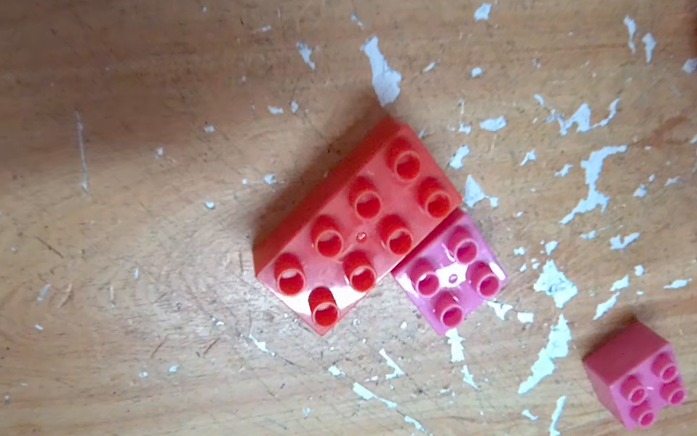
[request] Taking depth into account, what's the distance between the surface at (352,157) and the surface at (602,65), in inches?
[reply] about 3.8 in
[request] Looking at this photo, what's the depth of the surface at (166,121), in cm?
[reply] about 14.8 cm
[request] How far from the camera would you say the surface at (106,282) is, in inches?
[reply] about 6.2 in
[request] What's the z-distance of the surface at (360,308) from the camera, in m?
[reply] about 0.183 m
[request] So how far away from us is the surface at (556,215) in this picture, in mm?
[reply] about 191 mm
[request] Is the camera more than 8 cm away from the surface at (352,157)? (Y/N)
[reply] Y
